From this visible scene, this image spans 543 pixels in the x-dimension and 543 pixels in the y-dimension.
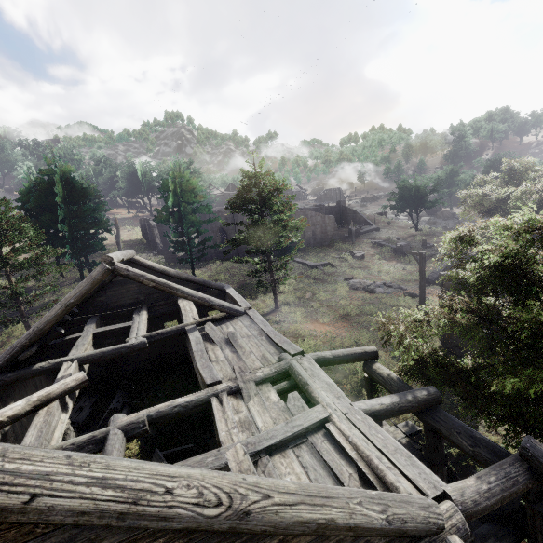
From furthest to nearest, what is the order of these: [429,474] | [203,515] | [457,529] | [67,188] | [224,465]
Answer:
1. [67,188]
2. [224,465]
3. [429,474]
4. [457,529]
5. [203,515]

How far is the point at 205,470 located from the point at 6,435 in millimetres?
11199

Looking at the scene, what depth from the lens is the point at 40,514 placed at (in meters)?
2.02

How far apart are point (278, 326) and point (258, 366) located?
1183cm

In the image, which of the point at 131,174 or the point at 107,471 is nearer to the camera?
the point at 107,471

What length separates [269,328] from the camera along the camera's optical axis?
10.7m

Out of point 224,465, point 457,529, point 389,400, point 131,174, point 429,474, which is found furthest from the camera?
point 131,174

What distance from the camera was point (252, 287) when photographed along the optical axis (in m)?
28.2

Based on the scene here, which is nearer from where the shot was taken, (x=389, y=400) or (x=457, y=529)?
(x=457, y=529)

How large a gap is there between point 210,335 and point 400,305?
17261mm

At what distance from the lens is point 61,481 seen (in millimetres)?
2107

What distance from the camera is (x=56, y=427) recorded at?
296 inches

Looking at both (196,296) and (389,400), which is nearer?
(389,400)

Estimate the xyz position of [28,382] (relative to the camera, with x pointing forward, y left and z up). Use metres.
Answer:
(11.99, 9.73, -4.45)

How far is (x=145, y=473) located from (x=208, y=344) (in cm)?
789

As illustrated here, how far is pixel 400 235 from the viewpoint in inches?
1942

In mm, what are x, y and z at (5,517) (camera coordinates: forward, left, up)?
(1950, 1729, -1598)

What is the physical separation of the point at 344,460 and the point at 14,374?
10470 millimetres

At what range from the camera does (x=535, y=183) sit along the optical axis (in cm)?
2427

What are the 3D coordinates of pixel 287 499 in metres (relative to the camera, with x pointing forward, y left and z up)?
(2.96, -0.16, -2.25)

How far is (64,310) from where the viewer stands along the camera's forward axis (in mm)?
9897

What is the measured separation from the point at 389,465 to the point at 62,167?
3081 centimetres

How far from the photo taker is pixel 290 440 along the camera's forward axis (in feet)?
19.2
